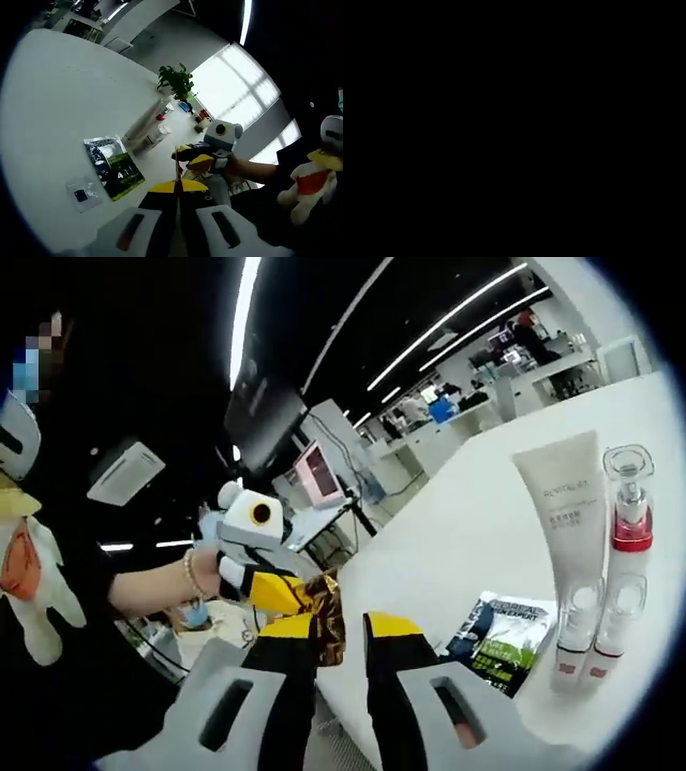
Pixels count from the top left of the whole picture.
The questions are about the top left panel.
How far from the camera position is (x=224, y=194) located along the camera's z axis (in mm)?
264

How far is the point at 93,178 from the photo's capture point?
17.8cm

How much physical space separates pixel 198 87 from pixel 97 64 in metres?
2.293

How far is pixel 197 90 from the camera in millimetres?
2457

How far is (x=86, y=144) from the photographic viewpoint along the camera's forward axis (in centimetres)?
20.8

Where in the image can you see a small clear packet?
(81, 193)

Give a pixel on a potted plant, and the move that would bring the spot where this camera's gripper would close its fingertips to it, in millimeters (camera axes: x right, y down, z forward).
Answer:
(176, 80), offset (25, -462, 797)

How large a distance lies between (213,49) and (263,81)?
1392mm

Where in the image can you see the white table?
(59, 91)

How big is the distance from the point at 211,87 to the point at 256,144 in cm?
167.9

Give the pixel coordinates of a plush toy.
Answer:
[308,182]

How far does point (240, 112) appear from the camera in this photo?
2.175 m

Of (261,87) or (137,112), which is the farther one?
(261,87)

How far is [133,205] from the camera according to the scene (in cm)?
20.7

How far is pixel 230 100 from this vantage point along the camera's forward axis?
2227 millimetres

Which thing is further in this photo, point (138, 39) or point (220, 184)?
point (138, 39)

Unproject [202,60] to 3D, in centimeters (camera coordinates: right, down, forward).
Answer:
(67.6, -157.9, 225.6)

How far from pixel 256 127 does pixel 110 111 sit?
2.668 meters

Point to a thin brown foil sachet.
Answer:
[176, 161]

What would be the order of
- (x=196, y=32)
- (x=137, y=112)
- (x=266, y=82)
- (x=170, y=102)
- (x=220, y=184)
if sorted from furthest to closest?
1. (x=196, y=32)
2. (x=266, y=82)
3. (x=170, y=102)
4. (x=137, y=112)
5. (x=220, y=184)

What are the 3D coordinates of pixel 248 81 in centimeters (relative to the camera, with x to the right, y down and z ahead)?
(169.4, -106.2, 198.6)

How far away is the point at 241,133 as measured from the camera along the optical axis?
9.82 inches
